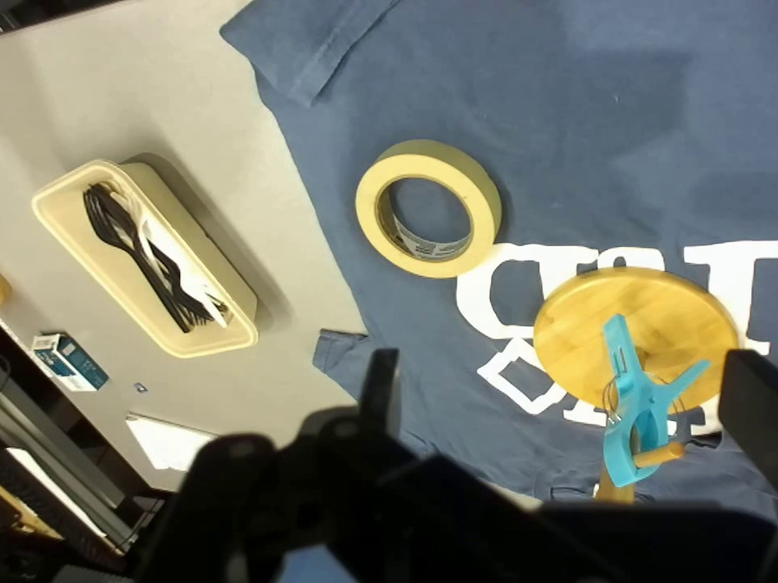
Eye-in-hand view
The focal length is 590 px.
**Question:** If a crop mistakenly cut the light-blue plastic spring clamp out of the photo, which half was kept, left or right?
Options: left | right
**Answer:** left

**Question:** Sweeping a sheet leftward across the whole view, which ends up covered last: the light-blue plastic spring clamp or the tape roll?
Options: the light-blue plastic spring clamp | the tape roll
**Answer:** the tape roll

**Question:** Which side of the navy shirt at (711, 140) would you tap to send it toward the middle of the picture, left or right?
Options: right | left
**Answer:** right

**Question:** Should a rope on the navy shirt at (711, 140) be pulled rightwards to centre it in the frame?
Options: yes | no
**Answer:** no

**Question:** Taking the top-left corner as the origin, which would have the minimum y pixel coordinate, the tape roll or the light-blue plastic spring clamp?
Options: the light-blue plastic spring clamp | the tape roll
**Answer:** the tape roll

